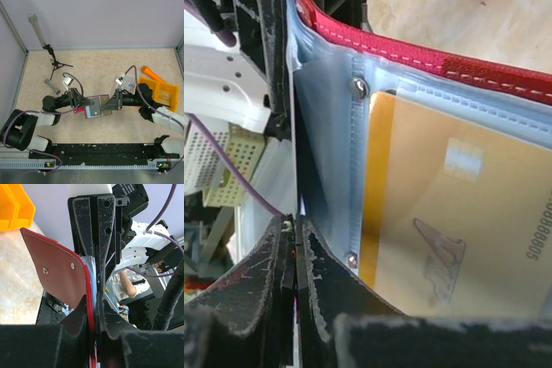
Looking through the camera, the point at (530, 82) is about 9.6 centimetres away.
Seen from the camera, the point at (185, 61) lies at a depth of 40.1 centimetres.
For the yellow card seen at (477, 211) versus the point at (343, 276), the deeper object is the yellow card seen at (477, 211).
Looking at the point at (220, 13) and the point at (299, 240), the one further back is the point at (220, 13).
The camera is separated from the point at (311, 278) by 9.1 centimetres.
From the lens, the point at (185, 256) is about 348.8 centimetres away.
